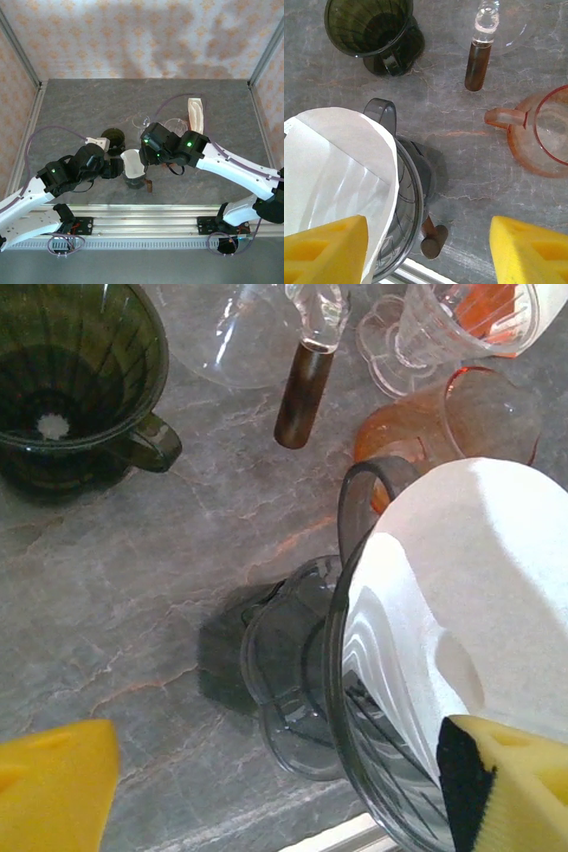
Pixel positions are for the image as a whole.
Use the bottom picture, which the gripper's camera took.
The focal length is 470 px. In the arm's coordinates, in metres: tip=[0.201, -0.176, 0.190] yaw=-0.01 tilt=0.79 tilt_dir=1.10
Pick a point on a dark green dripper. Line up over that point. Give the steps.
Dark green dripper: pixel (29, 367)
Spot straight below the gripper: (147, 705)
Offset right in the picture: about -0.073 m
Offset up in the picture: about 0.173 m
Picture right, in the arm's axes = (cos(yaw), sin(yaw)) = (cos(-0.01), sin(-0.01)) = (1.000, -0.010)
Picture up, in the arm's axes = (-sin(yaw), cos(yaw)) = (0.010, 1.000)
Move = offset right * picture right + offset up * picture up = -0.073 * (1.000, -0.010) + 0.173 * (0.010, 1.000) = (-0.071, 0.174) m
Goal = tip + move = (0.201, -0.176) + (-0.071, 0.174) = (0.130, -0.002) m
Length of the move = sqrt((-0.071)^2 + 0.174^2) = 0.188 m
Lined up before the move (within 0.02 m)? 0.188 >= 0.02, so no
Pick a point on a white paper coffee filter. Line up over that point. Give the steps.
White paper coffee filter: pixel (514, 604)
Spot straight below the gripper: (147, 705)
Offset right in the picture: about 0.092 m
Offset up in the picture: about 0.035 m
Picture right, in the arm's axes = (cos(yaw), sin(yaw)) = (cos(-0.01), sin(-0.01)) = (1.000, -0.010)
Picture up, in the arm's axes = (-sin(yaw), cos(yaw)) = (0.010, 1.000)
Move = offset right * picture right + offset up * picture up = 0.092 * (1.000, -0.010) + 0.035 * (0.010, 1.000) = (0.092, 0.034) m
Goal = tip + move = (0.201, -0.176) + (0.092, 0.034) = (0.293, -0.142) m
Length of the move = sqrt(0.092^2 + 0.034^2) = 0.098 m
Lined up before the move (within 0.02 m)? 0.098 >= 0.02, so no
